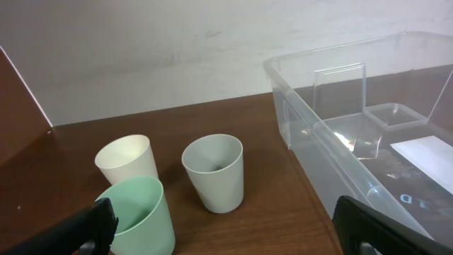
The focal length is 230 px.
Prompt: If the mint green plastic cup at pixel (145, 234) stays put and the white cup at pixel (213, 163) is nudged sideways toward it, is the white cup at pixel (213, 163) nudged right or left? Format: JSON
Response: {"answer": "left"}

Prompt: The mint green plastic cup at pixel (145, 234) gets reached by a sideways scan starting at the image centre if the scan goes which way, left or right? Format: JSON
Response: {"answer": "left"}

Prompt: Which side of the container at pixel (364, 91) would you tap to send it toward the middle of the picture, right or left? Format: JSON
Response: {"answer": "right"}

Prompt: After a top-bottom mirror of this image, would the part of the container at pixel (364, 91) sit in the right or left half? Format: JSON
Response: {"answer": "right"}

